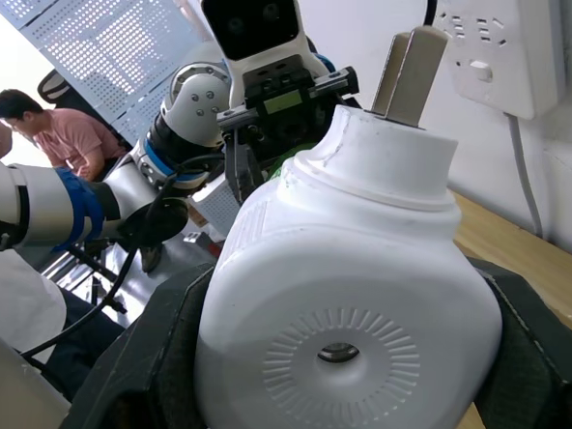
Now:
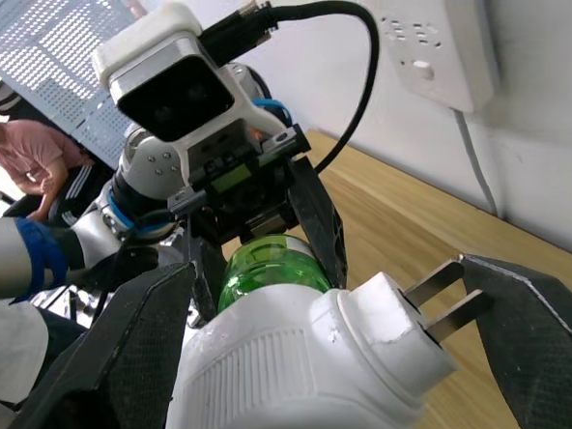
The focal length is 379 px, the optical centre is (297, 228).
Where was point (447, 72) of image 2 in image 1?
[509, 74]
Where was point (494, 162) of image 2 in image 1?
[545, 178]
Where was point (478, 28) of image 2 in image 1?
[550, 25]
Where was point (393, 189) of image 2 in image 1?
hidden
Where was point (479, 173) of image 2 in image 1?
[527, 189]
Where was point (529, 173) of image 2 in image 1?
out of view
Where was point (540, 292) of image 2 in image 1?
on the gripper
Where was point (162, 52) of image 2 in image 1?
out of view
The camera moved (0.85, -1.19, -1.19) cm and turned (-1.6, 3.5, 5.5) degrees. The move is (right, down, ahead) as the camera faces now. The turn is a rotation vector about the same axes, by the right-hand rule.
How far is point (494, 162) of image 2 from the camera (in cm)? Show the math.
Match in image 1: (545, 178)
Lens distortion: small
Corrected for the turn = (545, 178) rotated by (1.6, -3.5, -5.5) degrees = (508, 147)
Disparity in y = 147 - 162 = -15 px
Pixels from centre = 147 - 228 = -81 px
Depth = (focal length · move down - pixels from centre · move ahead) / disparity = (379 · (-1.19) - (-81) · (-1.19)) / (-15) = (-451.01 - 96.39) / (-15) = -547.4 / (-15) = 36.5 cm
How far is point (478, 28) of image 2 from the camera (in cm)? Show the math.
Match in image 1: (550, 25)
Lens distortion: small
Corrected for the turn = (550, 25) rotated by (1.6, -3.5, -5.5) degrees = (501, -3)
Disparity in y = -3 - 28 = -31 px
Pixels from centre = -3 - 228 = -231 px
Depth = (focal length · move down - pixels from centre · move ahead) / disparity = (379 · (-1.19) - (-231) · (-1.19)) / (-31) = (-451.01 - 274.89) / (-31) = -725.9 / (-31) = 23.4 cm
